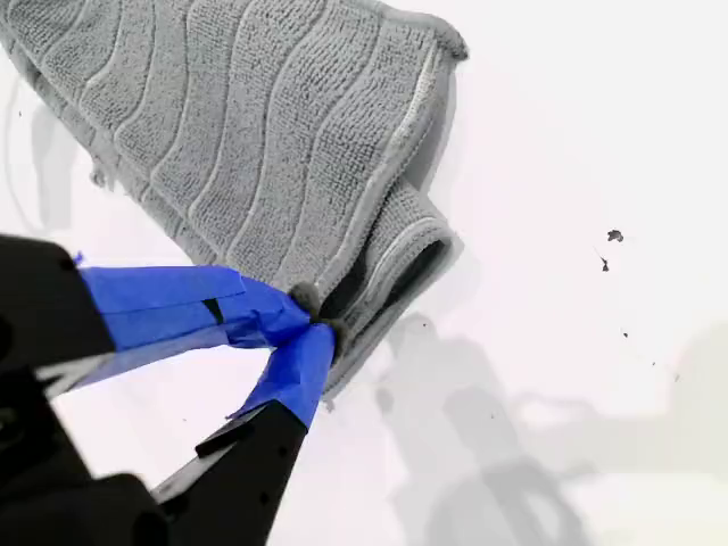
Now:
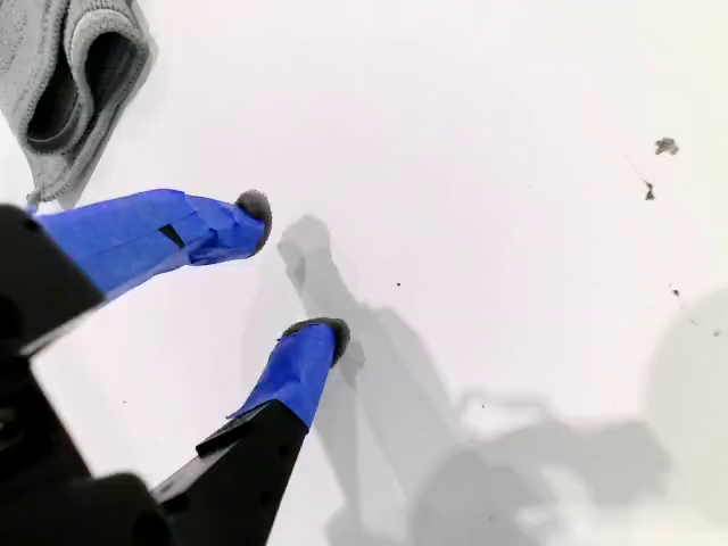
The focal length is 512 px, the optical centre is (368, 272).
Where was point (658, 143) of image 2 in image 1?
[609, 233]
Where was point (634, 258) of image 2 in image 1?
[596, 311]
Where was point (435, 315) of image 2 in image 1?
[452, 350]
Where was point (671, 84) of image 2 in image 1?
[617, 193]
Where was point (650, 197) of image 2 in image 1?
[605, 269]
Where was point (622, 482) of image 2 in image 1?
[595, 469]
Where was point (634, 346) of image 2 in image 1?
[599, 372]
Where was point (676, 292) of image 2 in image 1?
[626, 335]
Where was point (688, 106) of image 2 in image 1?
[629, 209]
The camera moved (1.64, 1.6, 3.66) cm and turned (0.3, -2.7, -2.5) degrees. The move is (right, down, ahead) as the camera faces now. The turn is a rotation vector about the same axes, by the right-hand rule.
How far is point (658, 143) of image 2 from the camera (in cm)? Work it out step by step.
Same point in image 1: (609, 233)
Lens distortion: small
Corrected for the turn = (609, 233) rotated by (-0.3, 2.7, 2.5) degrees = (641, 246)
Disparity in y = 246 - 143 = 103 px
Pixels from centre = 246 - 272 = -26 px
Depth = (focal length × move down - pixels from centre × move ahead) / disparity = (512 × 1.6 - (-26) × 3.66) / 103 = (819.2 - (-95.16)) / 103 = 914.36 / 103 = 8.9 cm
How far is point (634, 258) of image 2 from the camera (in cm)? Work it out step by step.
Same point in image 1: (596, 311)
Lens distortion: small
Corrected for the turn = (596, 311) rotated by (-0.3, 2.7, 2.5) degrees = (624, 325)
Disparity in y = 325 - 258 = 67 px
Pixels from centre = 325 - 272 = 53 px
Depth = (focal length × move down - pixels from centre × move ahead) / disparity = (512 × 1.6 - 53 × 3.66) / 67 = (819.2 - 193.98) / 67 = 625.22 / 67 = 9.3 cm
